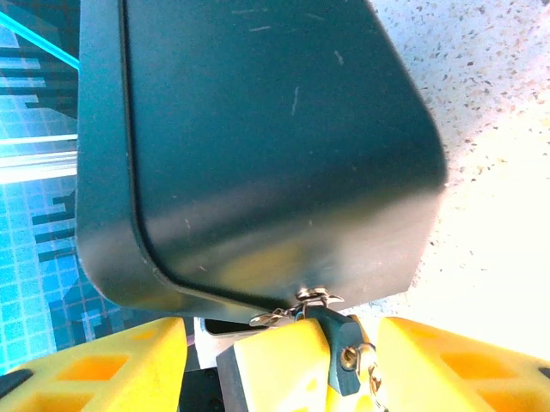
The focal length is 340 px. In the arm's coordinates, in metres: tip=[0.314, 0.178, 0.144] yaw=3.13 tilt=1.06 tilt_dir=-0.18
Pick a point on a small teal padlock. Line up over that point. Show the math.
Small teal padlock: at (343, 348)
Spot straight below the gripper: (532, 237)
Offset right in the picture ≈ -0.001 m
Offset up in the picture ≈ -0.016 m
Picture right, in the arm's axes = (cos(yaw), sin(yaw)) = (cos(3.13), sin(3.13)) = (-1.000, 0.012)
Picture up, in the arm's axes = (-sin(yaw), cos(yaw)) = (-0.012, -1.000)
Move = offset right × picture right + offset up × picture up = -0.001 × (-1.000, 0.012) + (-0.016) × (-0.012, -1.000) = (0.001, 0.016) m
Target = tip + move = (0.314, 0.178) + (0.001, 0.016) = (0.315, 0.194) m
Length of the move = √(0.001² + 0.016²) = 0.016 m
Lined up before the move (within 0.02 m)? 0.016 < 0.02, so yes
